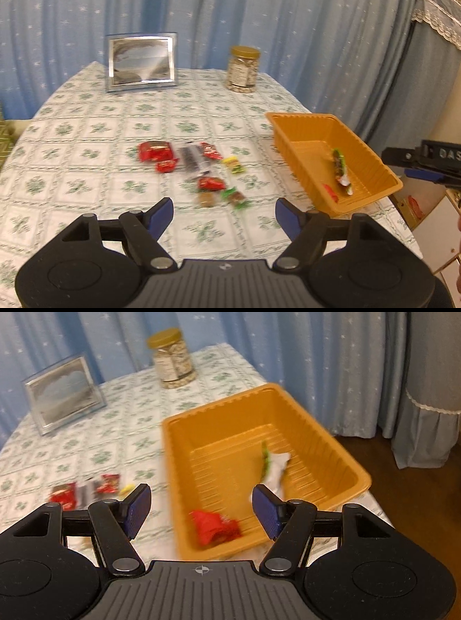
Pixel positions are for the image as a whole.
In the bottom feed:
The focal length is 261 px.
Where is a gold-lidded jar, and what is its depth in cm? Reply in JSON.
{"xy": [172, 358], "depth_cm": 64.4}
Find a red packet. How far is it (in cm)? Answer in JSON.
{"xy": [215, 526], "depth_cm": 28.0}
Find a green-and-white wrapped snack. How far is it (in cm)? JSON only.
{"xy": [274, 465], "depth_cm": 34.7}
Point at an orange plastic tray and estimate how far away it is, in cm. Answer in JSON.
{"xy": [321, 432], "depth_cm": 31.4}
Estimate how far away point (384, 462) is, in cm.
116.5
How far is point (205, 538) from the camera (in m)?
0.268
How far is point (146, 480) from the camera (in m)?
0.435
